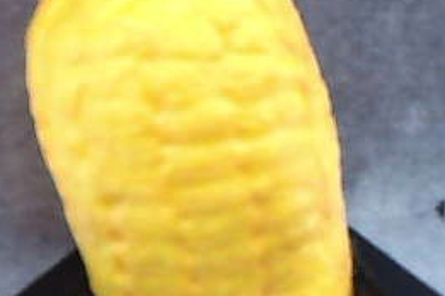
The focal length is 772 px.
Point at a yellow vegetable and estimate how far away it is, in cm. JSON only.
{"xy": [196, 182], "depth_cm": 9.9}
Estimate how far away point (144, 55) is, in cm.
9.6
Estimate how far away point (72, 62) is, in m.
0.098
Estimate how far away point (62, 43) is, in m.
0.099
